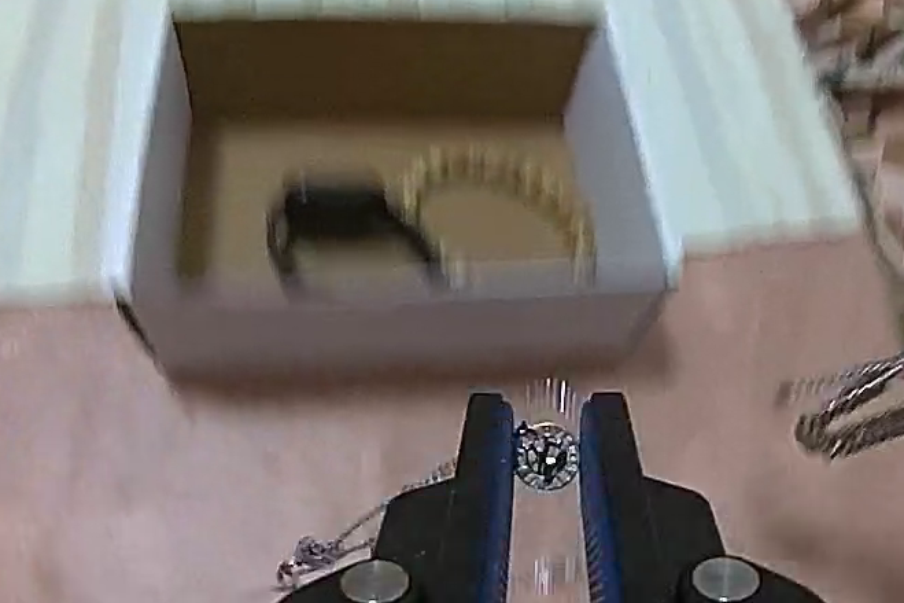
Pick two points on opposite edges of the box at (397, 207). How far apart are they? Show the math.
Real size ≈ 13.5 cm
Edges: (397, 19), (397, 371)
Size in pixels = 371 - 19 = 352 px
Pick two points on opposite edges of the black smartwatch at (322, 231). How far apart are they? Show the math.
Real size ≈ 6.0 cm
Edges: (267, 233), (421, 229)
Size in pixels = sqrt((421 - 267)^2 + (233 - 229)^2) = 154 px
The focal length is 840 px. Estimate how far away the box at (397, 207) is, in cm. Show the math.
Depth = focal length * real size / size in pixels = 840 * 13.5 / 352 = 32.2 cm
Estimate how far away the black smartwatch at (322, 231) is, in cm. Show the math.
Depth = focal length * real size / size in pixels = 840 * 6.0 / 154 = 32.7 cm
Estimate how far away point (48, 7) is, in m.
0.36
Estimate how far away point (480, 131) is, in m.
0.37
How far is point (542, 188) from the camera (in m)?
0.36
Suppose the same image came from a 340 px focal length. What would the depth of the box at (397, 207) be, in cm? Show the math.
Depth = focal length * real size / size in pixels = 340 * 13.5 / 352 = 13.0 cm
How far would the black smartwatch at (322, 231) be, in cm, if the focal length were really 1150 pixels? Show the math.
Depth = focal length * real size / size in pixels = 1150 * 6.0 / 154 = 44.8 cm
